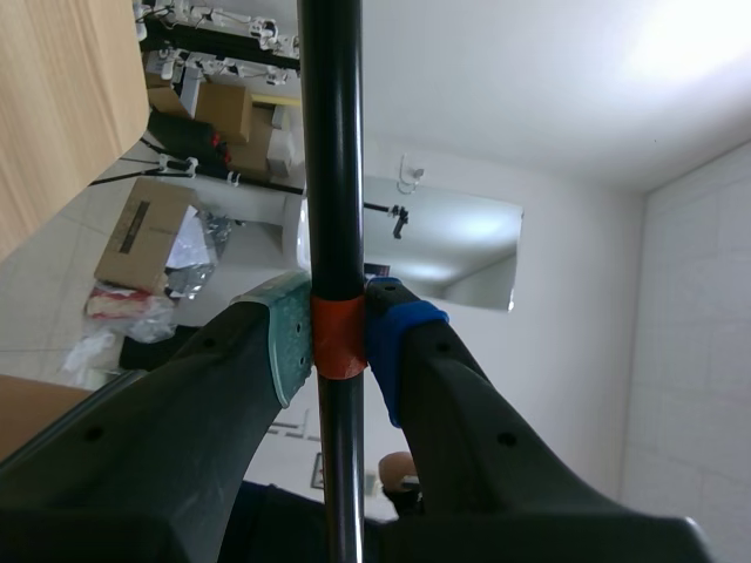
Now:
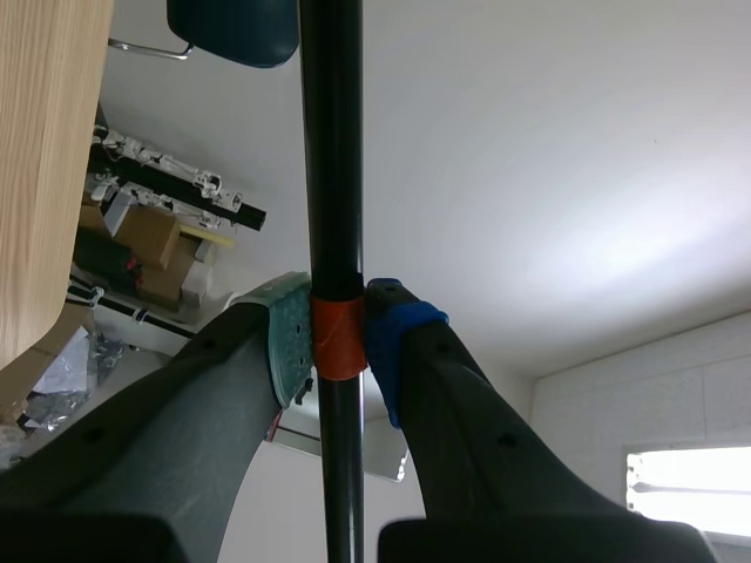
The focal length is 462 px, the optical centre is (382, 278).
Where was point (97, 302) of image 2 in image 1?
[194, 171]
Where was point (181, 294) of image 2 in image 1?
[268, 165]
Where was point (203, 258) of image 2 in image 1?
[280, 125]
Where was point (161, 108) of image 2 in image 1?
out of view
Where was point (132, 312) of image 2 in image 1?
[226, 175]
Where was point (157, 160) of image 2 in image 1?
[209, 16]
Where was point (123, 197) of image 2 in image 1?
[191, 72]
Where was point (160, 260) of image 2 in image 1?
[241, 132]
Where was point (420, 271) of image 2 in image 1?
[504, 88]
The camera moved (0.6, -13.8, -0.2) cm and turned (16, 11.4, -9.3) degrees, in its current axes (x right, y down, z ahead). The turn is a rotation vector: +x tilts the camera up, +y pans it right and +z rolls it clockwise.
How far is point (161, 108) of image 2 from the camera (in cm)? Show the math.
In image 1: out of view, so can't triangulate
Depth ≈ 164.2 cm
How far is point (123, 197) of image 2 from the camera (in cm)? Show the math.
In image 1: (191, 72)
Lens distortion: small
Corrected for the turn = (191, 72) rotated by (-16, -11.4, 9.3) degrees = (124, 166)
Disparity in y = 166 - 197 = -31 px
Pixels from centre = 166 - 278 = -112 px
Depth = (focal length * move down - pixels from centre * move ahead) / disparity = (462 * (-13.8) - (-112) * (-0.2)) / (-31) = (-6375.6 - 22.4) / (-31) = -6398 / (-31) = 206.4 cm
